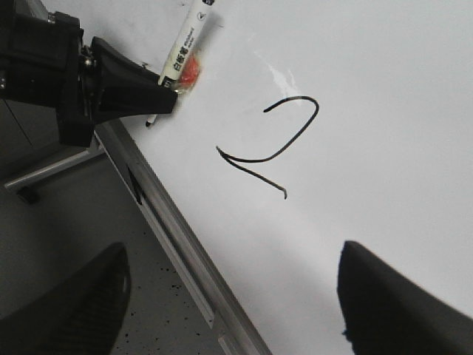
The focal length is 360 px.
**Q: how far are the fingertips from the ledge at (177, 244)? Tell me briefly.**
approx 21.5 centimetres

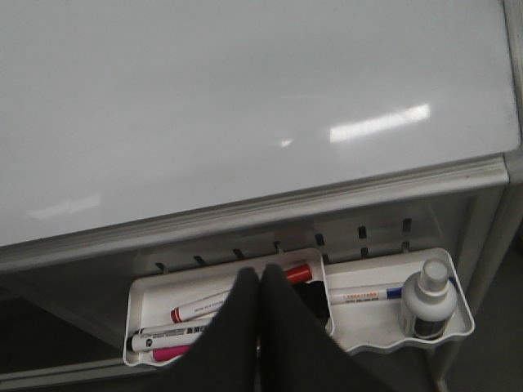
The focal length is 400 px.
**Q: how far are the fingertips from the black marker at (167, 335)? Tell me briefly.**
approx 29.9 centimetres

